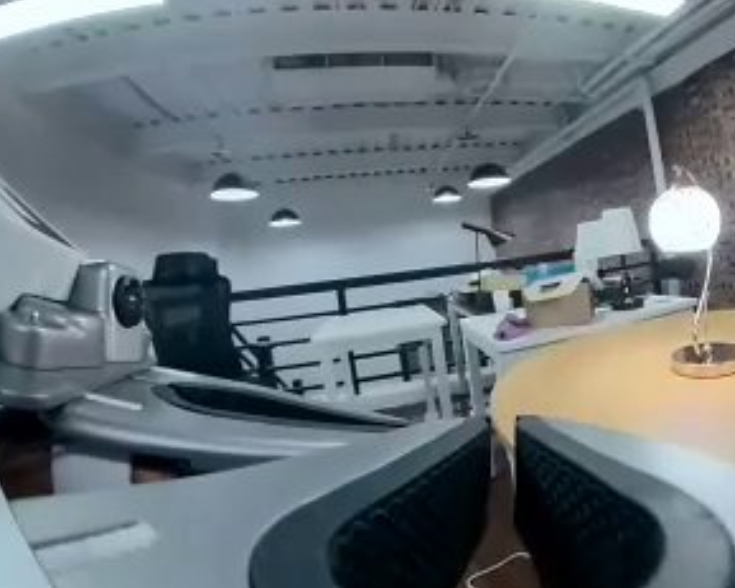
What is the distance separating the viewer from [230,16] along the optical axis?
255.6 centimetres

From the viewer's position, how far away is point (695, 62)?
78.23 inches

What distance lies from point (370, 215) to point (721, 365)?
16.913 ft

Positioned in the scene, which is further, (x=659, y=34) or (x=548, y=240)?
(x=548, y=240)

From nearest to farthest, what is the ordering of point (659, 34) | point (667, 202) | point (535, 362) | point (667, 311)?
point (667, 202)
point (535, 362)
point (667, 311)
point (659, 34)

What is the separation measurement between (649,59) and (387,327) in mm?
3193

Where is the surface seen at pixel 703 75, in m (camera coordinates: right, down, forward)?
(2.623, -1.761, 1.955)

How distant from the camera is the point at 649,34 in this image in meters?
1.913

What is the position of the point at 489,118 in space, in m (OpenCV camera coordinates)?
(1.463, -2.237, 4.356)

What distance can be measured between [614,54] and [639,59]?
36.0cm

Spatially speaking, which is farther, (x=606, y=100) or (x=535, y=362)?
(x=606, y=100)

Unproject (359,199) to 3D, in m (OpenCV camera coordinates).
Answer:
(-0.141, -1.326, 5.468)

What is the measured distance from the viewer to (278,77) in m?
2.985

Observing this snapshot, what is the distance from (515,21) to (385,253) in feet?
11.502

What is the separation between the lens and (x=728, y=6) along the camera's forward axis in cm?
135.7

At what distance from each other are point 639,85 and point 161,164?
6341 mm

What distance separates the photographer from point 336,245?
5523 mm

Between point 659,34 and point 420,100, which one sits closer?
point 659,34

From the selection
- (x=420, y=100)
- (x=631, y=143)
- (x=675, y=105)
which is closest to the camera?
(x=675, y=105)

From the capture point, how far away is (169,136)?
4540 millimetres

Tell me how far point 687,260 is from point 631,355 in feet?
8.214

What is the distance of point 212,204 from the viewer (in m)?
5.710

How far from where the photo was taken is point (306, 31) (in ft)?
8.457
